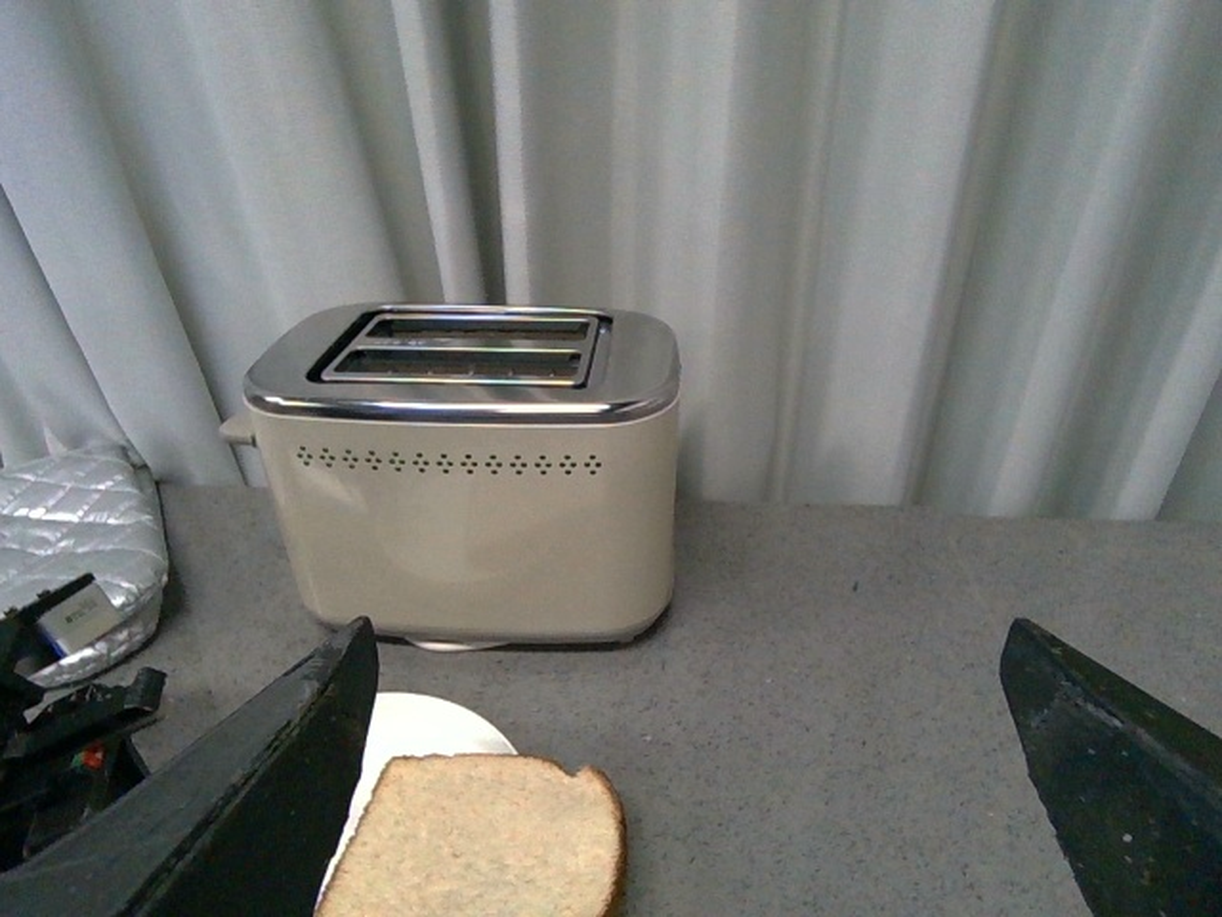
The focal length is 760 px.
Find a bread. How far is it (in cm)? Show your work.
Location: (478, 841)
Endpoints: (356, 834), (625, 834)
Size in the image = 625 − 356 = 269 px
True size ≈ 13.1 cm
Depth = focal length × true size / size in the image = 760 × 13.1 / 269 = 37.0 cm
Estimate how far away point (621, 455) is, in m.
0.41
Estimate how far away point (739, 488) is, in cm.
66.3
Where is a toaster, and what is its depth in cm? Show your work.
Location: (466, 467)
Endpoints: (267, 473), (674, 480)
Size in the image = √((674 − 267)² + (480 − 473)²) = 407 px
True size ≈ 23.2 cm
Depth = focal length × true size / size in the image = 760 × 23.2 / 407 = 43.3 cm
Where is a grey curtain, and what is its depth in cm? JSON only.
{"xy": [860, 230], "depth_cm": 54.8}
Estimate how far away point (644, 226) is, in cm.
57.7
